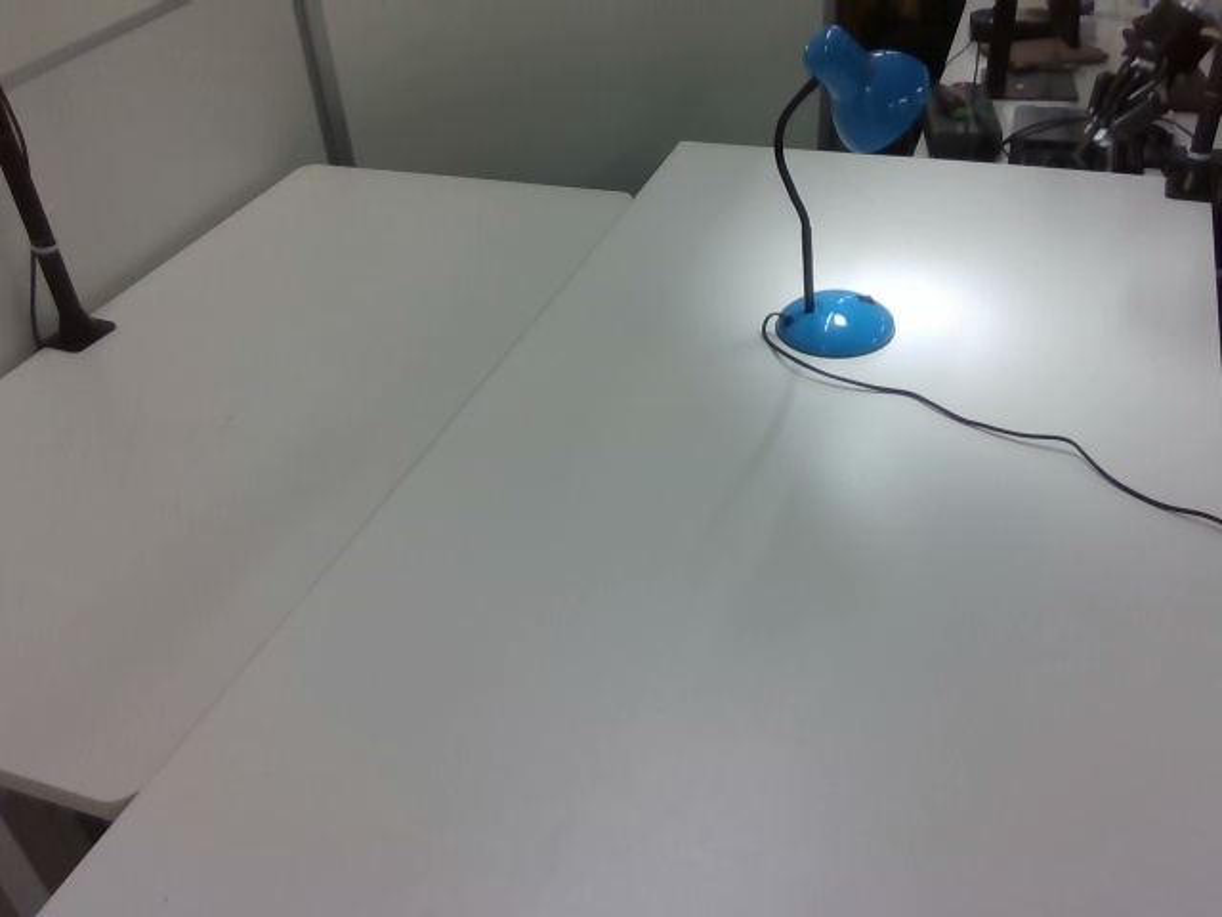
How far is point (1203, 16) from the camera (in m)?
1.222
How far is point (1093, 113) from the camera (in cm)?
131.1
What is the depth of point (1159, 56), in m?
1.244
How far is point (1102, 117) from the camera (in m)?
1.296
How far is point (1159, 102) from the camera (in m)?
1.228
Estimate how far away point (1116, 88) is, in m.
1.285
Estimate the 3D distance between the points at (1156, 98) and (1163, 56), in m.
0.054
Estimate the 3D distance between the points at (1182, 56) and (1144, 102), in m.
0.061
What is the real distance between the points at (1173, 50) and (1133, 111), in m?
0.071
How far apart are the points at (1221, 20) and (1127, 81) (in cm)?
10.2
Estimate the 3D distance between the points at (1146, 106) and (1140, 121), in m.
0.021
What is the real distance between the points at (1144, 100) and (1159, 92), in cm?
1.6
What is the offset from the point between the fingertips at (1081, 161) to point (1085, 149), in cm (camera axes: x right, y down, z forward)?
-0.1, -0.9, -1.4
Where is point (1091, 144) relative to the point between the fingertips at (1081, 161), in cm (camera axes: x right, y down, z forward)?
0.4, -1.5, -1.6
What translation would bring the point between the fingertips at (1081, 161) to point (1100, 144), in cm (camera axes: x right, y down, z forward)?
1.2, -1.3, -2.2
